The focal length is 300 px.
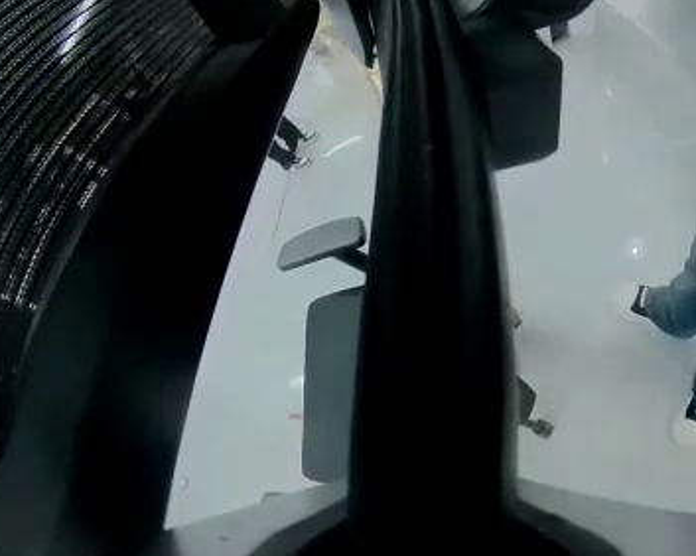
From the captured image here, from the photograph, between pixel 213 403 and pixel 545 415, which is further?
pixel 213 403

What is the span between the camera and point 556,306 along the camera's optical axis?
2.816 ft

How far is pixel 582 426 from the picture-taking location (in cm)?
66.6

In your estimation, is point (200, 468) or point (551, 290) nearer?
point (551, 290)

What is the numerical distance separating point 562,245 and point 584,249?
0.08 meters

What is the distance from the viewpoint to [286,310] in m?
1.69

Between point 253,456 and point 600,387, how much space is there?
5.461 ft

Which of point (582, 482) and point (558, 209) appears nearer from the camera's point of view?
point (582, 482)

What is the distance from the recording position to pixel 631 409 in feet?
1.94

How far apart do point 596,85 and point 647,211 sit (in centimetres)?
82.8

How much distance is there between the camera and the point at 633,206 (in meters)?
0.80

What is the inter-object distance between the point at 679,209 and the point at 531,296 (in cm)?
69.0

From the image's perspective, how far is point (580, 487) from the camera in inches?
23.28

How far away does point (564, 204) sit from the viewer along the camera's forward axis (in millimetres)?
972

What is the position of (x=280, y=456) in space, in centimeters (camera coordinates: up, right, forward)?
(-87.3, -37.0, 134.6)

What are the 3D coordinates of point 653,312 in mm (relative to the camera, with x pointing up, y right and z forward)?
(-69, 868, 573)

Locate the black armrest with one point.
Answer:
[326,243]

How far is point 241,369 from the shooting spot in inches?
68.68
